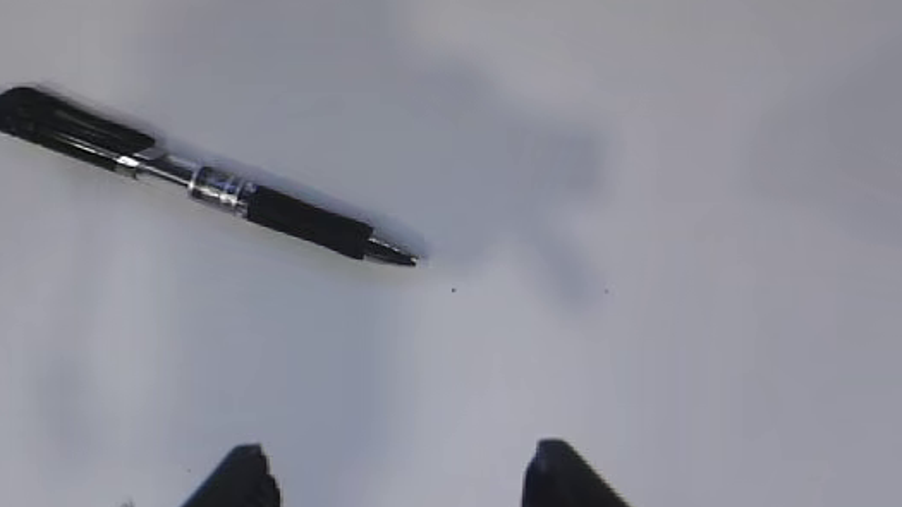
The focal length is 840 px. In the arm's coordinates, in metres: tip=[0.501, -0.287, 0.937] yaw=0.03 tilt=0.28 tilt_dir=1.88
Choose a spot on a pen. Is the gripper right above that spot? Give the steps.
Pen: pixel (31, 116)
Going straight down, the gripper lands at: (421, 300)
Gap right in the image: about -0.119 m
Gap up in the image: about 0.057 m
Image right, in the arm's axes = (cos(yaw), sin(yaw)) = (cos(0.03), sin(0.03)) = (1.000, 0.030)
Image up, in the arm's axes = (-sin(yaw), cos(yaw)) = (-0.030, 1.000)
Move = gap right * image right + gap up * image up = -0.119 * (1.000, 0.030) + 0.057 * (-0.030, 1.000) = (-0.121, 0.053) m
Target = tip + move = (0.501, -0.287) + (-0.121, 0.053) = (0.380, -0.234) m
Length of the move = sqrt((-0.121)^2 + 0.053^2) = 0.132 m
Lined up (within 0.02 m)? 0.132 >= 0.02, so no
